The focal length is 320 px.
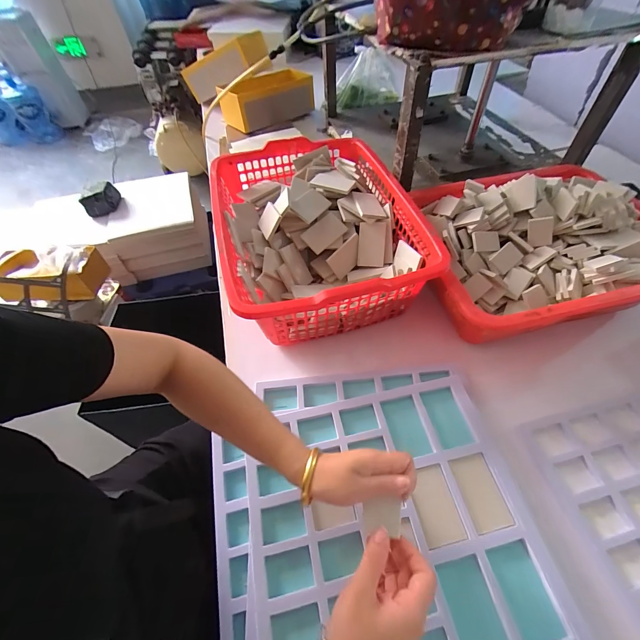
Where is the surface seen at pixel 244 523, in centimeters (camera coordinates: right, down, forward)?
(-10.3, 28.0, 44.5)

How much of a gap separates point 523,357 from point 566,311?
13.2 cm

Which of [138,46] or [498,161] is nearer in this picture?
[498,161]

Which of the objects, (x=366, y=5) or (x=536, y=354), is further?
(x=366, y=5)

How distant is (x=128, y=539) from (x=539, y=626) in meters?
0.46

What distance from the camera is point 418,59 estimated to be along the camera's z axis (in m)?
0.49

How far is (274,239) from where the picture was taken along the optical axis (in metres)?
0.66

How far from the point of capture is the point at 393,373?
53.4 cm

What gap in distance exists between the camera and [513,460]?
1.471ft

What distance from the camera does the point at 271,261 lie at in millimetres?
624

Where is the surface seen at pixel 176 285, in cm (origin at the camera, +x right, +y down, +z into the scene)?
(-68.5, -16.8, 154.1)

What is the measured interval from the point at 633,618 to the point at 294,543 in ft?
1.31

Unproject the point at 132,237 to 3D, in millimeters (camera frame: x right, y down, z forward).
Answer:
(-807, -359, 1390)

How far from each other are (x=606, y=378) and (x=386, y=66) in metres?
1.01

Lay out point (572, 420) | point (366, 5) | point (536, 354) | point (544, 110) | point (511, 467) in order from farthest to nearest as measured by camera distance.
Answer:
point (544, 110), point (366, 5), point (536, 354), point (572, 420), point (511, 467)

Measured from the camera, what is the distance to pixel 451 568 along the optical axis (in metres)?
0.38

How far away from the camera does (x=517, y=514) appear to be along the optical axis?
1.328 feet

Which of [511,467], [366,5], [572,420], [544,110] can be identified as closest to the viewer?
[511,467]

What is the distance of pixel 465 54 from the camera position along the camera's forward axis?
0.50 meters

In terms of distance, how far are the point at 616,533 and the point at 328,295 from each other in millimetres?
488

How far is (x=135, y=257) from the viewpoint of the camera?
1437mm

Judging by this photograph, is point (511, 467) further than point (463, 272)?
No

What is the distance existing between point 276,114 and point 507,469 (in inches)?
49.55
